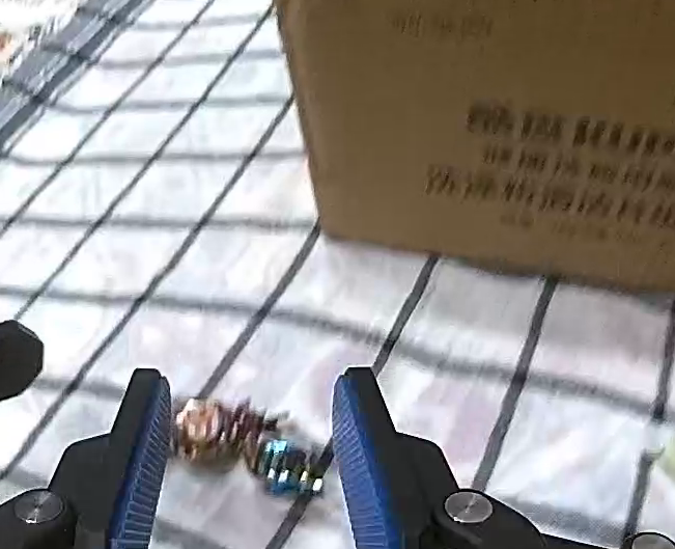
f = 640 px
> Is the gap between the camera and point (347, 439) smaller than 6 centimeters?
No.
